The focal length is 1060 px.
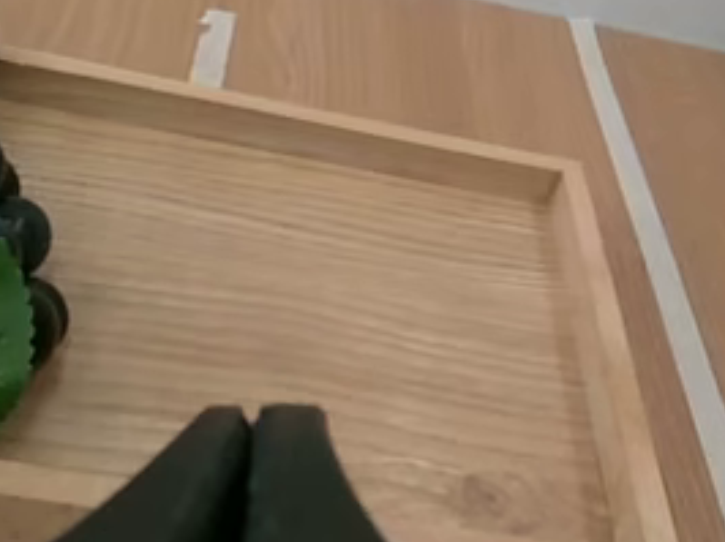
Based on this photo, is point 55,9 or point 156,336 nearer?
point 156,336

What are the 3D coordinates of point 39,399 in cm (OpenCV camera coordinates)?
(-7.7, 3.0, 25.6)

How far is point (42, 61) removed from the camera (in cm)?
32.9

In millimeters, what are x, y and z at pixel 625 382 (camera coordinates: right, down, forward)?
(71, 30, 288)

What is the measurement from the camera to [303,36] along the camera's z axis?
42.1cm

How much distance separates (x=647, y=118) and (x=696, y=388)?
0.152m

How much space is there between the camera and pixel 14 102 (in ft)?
1.096

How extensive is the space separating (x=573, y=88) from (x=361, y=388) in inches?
8.30

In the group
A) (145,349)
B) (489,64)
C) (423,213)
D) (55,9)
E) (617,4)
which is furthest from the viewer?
(617,4)

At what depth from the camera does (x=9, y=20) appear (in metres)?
0.384

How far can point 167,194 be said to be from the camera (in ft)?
1.045

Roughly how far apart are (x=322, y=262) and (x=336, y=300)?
0.60 inches

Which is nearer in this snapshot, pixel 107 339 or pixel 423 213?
pixel 107 339

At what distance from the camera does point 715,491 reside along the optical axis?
295mm

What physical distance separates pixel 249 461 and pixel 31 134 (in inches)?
9.58

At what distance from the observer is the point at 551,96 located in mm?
430

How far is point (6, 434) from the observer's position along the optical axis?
247mm

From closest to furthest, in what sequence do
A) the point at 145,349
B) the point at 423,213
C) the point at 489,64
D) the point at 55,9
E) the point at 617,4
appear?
the point at 145,349
the point at 423,213
the point at 55,9
the point at 489,64
the point at 617,4

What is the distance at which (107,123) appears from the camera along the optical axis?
0.337 m

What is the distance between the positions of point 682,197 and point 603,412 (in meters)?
0.142

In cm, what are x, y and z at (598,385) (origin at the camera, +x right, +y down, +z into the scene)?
(6.5, 3.1, 29.3)

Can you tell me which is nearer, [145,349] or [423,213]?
[145,349]

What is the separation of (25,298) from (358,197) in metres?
0.138
